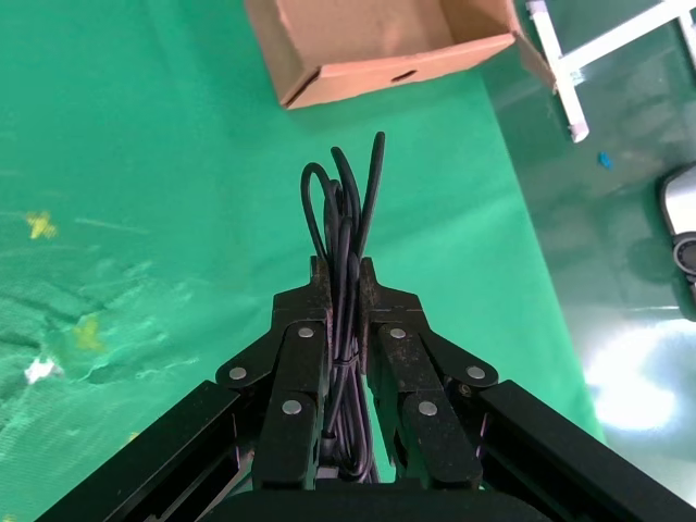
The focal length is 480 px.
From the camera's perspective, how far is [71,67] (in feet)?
0.782

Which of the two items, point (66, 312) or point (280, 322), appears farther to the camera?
point (66, 312)

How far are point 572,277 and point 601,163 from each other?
49.9cm

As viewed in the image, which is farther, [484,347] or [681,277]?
[681,277]

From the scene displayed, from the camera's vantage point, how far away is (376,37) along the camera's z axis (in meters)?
0.353

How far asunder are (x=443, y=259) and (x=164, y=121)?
0.214 metres

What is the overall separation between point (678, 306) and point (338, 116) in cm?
214.3

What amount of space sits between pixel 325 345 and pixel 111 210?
0.178m

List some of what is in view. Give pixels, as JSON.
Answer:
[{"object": "cord", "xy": [345, 200]}]

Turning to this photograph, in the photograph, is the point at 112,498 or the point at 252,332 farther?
the point at 252,332

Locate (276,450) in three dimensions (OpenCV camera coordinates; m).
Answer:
(-0.012, 0.031, 0.077)

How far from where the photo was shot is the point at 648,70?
214.9cm

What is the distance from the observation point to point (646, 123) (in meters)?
2.070

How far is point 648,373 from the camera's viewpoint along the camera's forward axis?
1833mm

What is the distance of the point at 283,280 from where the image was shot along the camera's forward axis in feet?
0.939

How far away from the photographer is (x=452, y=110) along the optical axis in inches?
15.24

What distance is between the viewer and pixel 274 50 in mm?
292

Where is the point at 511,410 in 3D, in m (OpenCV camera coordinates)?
(0.031, 0.029, 0.093)
